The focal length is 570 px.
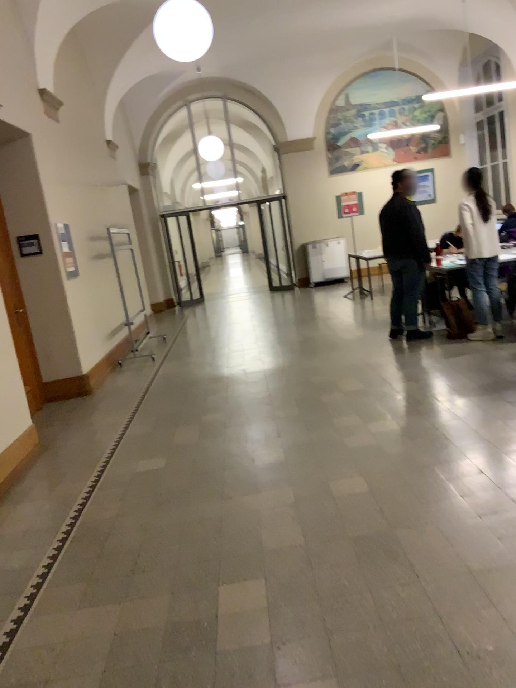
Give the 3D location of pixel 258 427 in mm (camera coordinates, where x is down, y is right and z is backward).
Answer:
(675, 9, -4258)

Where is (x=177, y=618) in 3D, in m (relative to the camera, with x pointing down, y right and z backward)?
(1.10, -0.31, -2.23)

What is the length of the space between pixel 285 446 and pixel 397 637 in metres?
1.91

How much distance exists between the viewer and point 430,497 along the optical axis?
2855 mm

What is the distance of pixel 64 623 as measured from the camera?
231cm

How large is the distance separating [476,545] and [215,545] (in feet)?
3.82

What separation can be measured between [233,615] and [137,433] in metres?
2.50

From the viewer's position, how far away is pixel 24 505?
3471mm

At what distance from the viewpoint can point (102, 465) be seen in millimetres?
3949

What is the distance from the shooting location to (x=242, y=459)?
370 cm

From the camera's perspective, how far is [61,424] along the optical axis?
16.2 ft

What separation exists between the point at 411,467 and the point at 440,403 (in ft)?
3.66

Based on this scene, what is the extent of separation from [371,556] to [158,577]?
3.06 feet

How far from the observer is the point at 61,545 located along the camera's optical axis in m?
2.93

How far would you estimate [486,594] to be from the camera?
6.90 feet

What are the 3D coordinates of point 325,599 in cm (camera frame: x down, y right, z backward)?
(101, 26, -221)

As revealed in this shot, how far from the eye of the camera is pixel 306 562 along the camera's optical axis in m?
2.48
